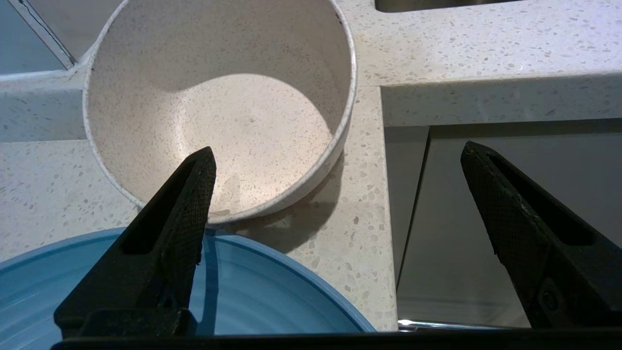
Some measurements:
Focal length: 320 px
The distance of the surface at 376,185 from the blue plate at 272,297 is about 2.9 inches.
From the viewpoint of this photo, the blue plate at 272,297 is 4.5 inches away.
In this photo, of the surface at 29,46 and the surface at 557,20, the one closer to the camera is the surface at 29,46.
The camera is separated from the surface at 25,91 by 7.4 inches.
